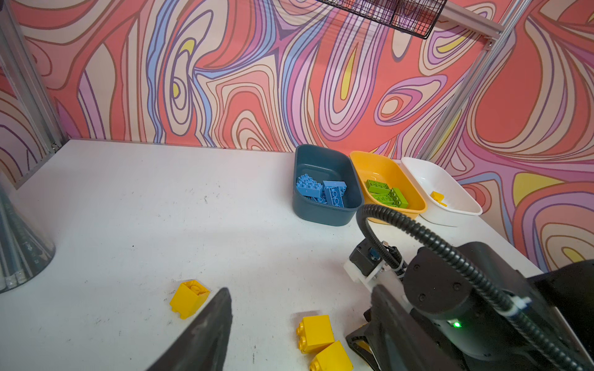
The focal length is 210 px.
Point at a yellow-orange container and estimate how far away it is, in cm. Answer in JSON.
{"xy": [374, 166], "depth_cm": 69.0}
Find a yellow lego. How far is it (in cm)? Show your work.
Location: (314, 330)
Opposite edges: (299, 336), (332, 330)
Apparent size = √((332 − 299)² + (336 − 330)²) = 34 px
Real size ≈ 4.6 cm
Depth = focal length × real size ÷ apparent size = 210 × 4.6 ÷ 34 = 28.4 cm
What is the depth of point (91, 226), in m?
0.350
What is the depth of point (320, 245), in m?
0.429
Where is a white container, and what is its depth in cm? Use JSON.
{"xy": [434, 179], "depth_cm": 72.8}
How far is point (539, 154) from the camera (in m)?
0.582
